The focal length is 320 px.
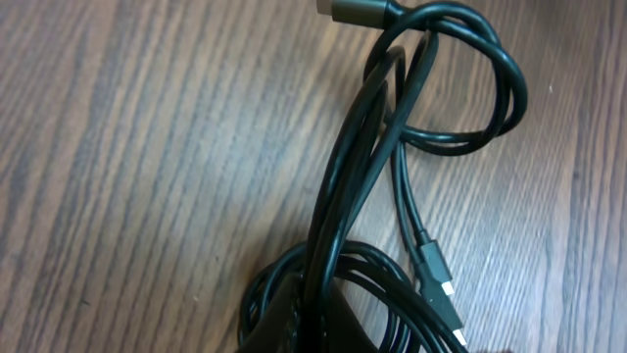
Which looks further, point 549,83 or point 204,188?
point 549,83

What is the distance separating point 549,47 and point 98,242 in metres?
0.282

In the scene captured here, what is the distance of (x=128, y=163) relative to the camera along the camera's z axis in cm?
16.3

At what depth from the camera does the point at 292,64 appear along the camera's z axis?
0.584 feet

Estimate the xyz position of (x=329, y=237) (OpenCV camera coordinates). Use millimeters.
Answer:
(4, 15, 78)

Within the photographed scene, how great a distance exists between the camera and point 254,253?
0.166 m

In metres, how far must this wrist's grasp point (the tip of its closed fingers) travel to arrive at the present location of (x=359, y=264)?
0.055

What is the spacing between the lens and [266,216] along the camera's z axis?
0.553ft

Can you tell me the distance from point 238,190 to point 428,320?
0.108 meters

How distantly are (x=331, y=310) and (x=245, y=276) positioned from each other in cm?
10.5

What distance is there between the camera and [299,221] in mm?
170

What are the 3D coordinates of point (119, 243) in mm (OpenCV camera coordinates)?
(-98, 34, 159)

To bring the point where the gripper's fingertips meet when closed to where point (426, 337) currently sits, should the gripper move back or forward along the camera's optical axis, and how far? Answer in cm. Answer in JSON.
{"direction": "forward", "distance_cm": 3.5}

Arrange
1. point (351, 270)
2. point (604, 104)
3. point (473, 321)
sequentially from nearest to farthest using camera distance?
point (351, 270) → point (473, 321) → point (604, 104)

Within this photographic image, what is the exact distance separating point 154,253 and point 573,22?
0.285 meters

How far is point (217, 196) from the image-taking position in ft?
0.547

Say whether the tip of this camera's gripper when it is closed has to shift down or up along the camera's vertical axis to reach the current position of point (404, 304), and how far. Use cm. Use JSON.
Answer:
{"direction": "down", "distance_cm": 1.9}

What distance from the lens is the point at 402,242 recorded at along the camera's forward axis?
0.576 ft

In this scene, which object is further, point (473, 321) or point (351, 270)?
point (473, 321)

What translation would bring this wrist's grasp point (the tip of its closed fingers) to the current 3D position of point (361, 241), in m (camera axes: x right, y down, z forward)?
(0.027, 0.001, 0.077)

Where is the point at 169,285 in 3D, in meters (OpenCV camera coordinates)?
(-0.073, 0.055, 0.160)

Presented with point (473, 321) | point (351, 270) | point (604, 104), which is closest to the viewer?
point (351, 270)

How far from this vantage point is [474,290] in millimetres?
177

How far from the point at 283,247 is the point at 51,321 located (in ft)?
0.382

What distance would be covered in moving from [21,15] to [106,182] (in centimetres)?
9.8

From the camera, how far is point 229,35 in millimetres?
176

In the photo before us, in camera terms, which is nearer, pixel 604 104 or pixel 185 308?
pixel 185 308
